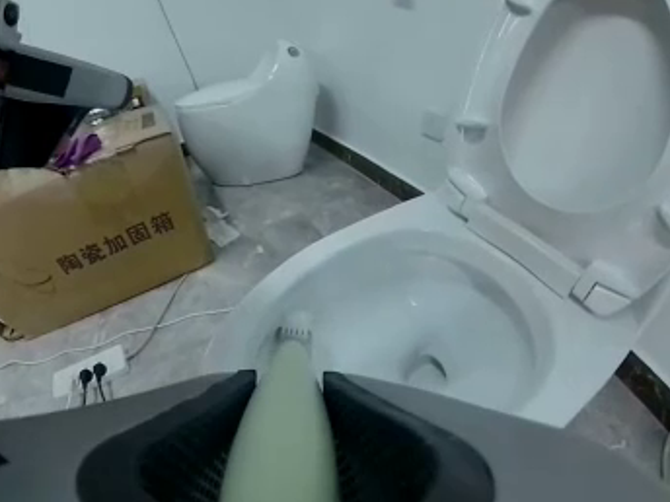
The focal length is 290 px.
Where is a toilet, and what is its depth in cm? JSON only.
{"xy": [246, 131], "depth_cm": 121.5}
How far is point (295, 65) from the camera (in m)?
1.111
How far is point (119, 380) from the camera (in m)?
0.655
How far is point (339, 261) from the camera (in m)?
0.404
